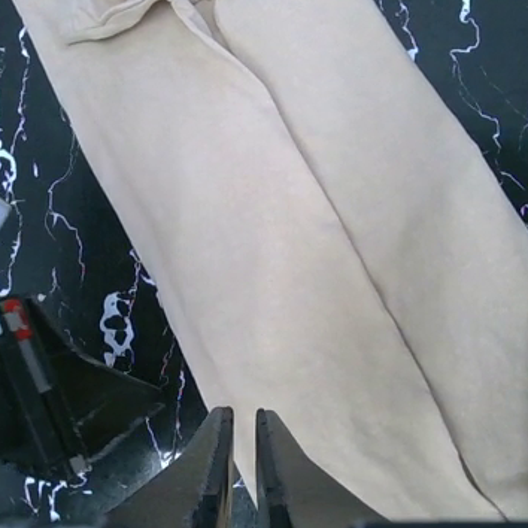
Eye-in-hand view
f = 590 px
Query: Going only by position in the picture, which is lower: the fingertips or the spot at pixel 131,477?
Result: the spot at pixel 131,477
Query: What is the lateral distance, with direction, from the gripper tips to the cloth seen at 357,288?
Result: right by 0.070m
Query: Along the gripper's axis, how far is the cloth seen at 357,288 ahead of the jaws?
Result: 0.181m
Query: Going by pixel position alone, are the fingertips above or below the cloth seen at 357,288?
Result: below
